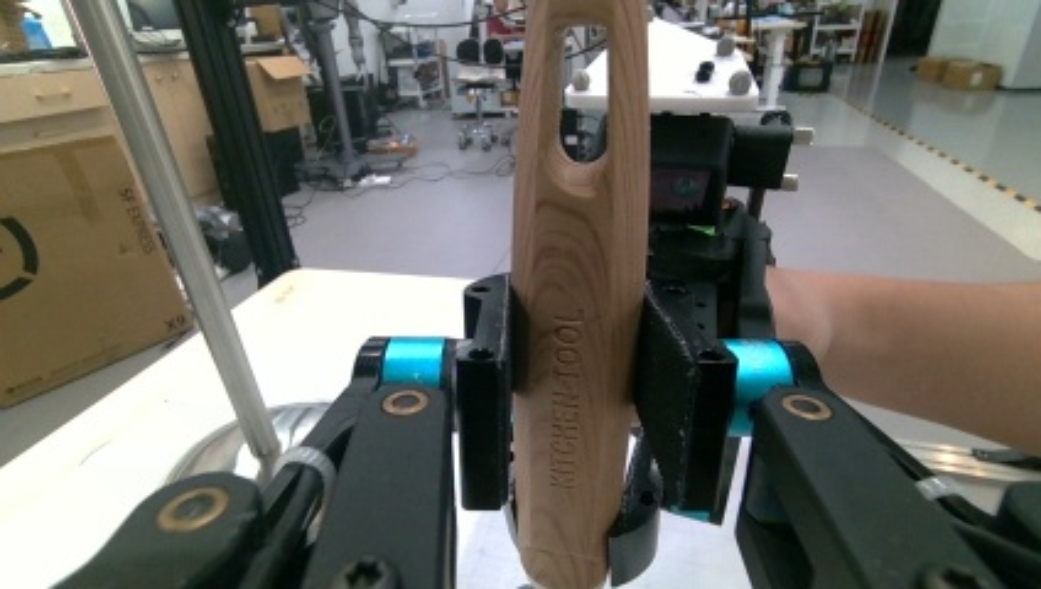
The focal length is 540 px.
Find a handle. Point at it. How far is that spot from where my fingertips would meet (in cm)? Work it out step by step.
Where the fingertips would meet: at (566, 329), depth ≈ 11.4 cm
Handle: at (578, 305), depth ≈ 9.1 cm
Ahead = object depth − fingertip depth = 9.1 − 11.4 = -2.3 cm
Right of the fingertips ≈ 0.0 cm
Down from the fingertips ≈ -0.6 cm
Total distance = √(ahead² + right² + down²) = √((-2.3)² + 0.0² + (-0.6)²) = 2.4 cm
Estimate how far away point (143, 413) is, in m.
0.44
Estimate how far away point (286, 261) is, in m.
1.36
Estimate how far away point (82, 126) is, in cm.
228.8
